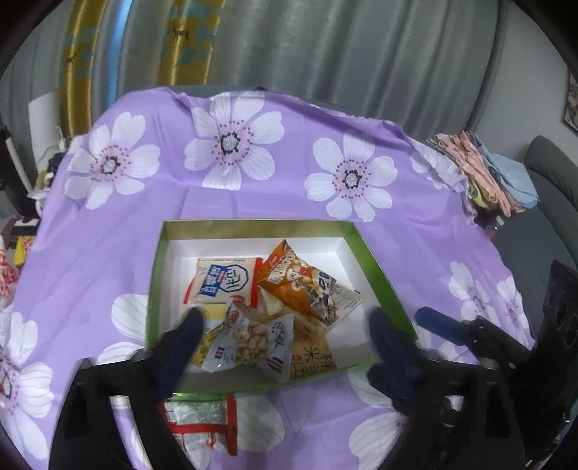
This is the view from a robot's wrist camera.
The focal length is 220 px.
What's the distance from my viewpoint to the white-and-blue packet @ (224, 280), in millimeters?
266 millimeters
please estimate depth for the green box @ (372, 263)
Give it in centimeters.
28.9 centimeters
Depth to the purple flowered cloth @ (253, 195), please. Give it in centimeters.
45.5 centimeters
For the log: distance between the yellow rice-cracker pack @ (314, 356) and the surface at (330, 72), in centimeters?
98.5 centimeters
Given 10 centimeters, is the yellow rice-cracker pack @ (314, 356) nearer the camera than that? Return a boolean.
false
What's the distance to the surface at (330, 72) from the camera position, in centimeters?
70.4 centimeters
